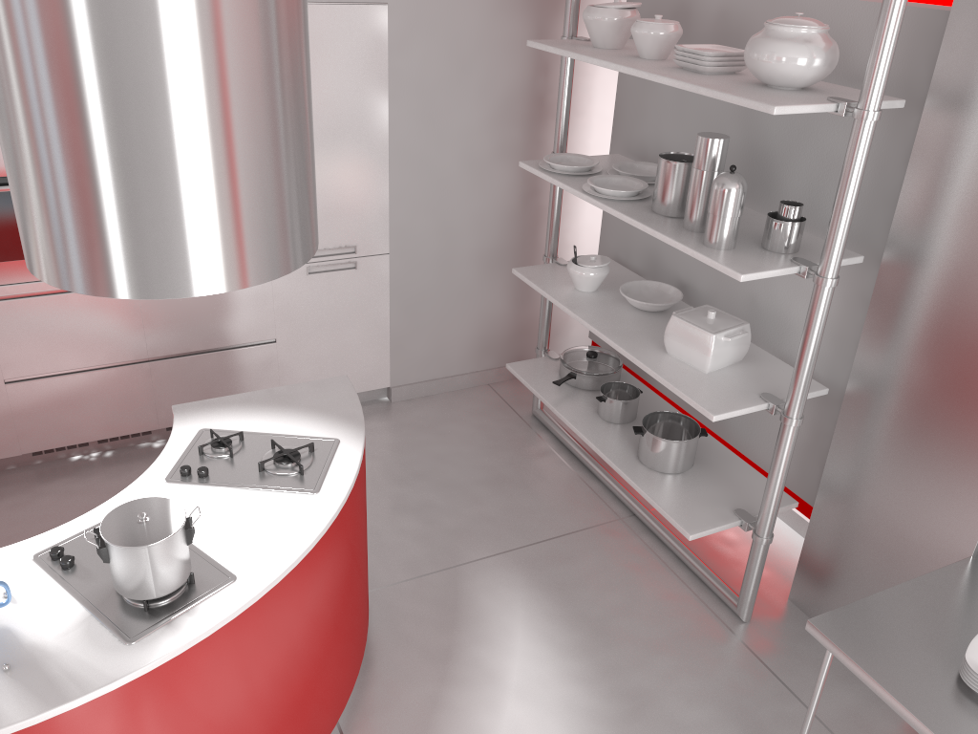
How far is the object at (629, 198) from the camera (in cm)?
340.3
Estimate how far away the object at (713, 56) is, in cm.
296.0
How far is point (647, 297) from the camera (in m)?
3.633
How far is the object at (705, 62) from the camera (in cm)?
296.6
